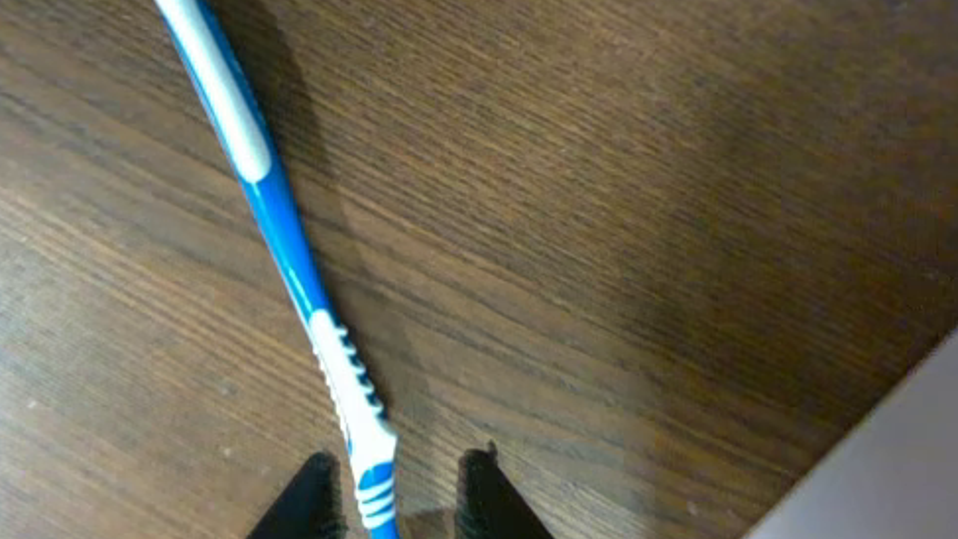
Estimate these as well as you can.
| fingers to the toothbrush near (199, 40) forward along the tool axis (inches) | 3 |
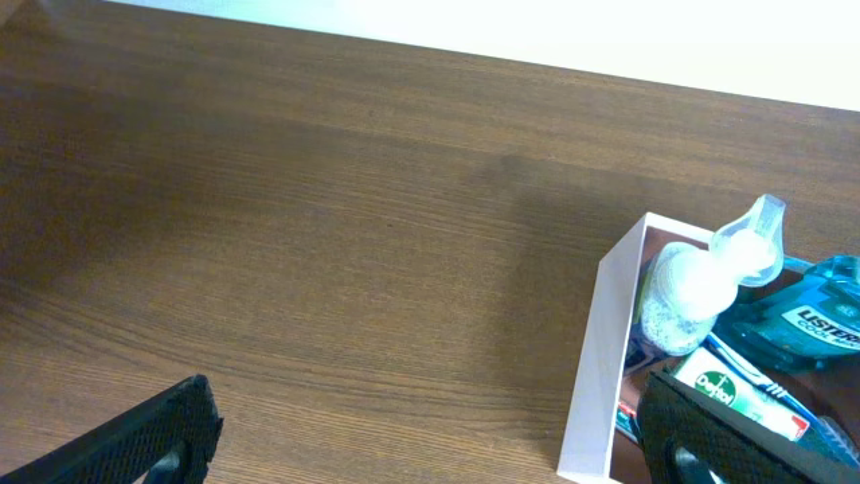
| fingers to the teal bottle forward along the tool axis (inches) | 7 |
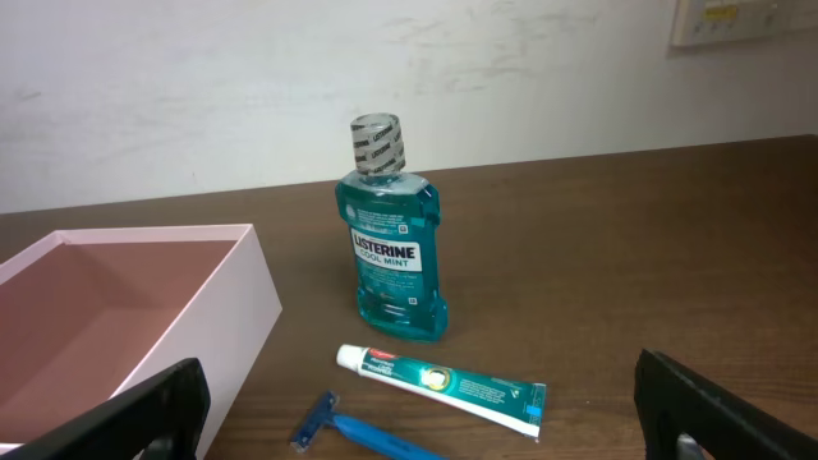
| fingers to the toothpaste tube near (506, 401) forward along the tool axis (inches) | 5 |
